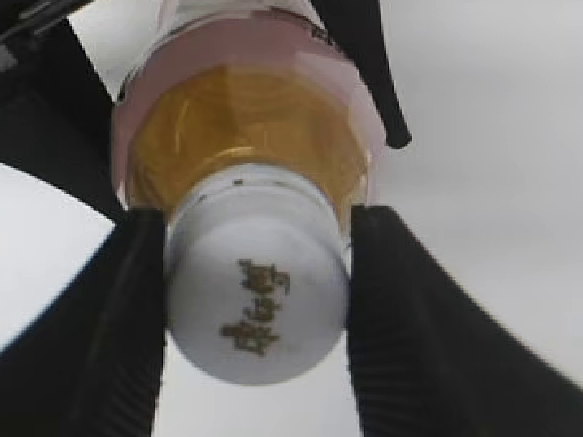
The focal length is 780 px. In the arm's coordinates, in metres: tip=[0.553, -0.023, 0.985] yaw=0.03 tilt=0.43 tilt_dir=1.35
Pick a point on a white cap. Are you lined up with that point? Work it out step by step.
White cap: at (257, 296)
Going straight down, the gripper lands at: (260, 267)
Offset right in the picture ≈ -0.002 m
Offset up in the picture ≈ -0.002 m
Picture right, in the arm's axes = (cos(yaw), sin(yaw)) = (cos(0.03), sin(0.03)) = (1.000, 0.030)
Picture up, in the arm's axes = (-sin(yaw), cos(yaw)) = (-0.030, 1.000)
Move = offset right × picture right + offset up × picture up = -0.002 × (1.000, 0.030) + (-0.002) × (-0.030, 1.000) = (-0.002, -0.002) m
Goal = tip + move = (0.553, -0.023) + (-0.002, -0.002) = (0.551, -0.025) m
Distance to move = √((-0.002)² + (-0.002)²) = 0.003 m
Lined up (within 0.02 m)? 0.003 < 0.02, so yes
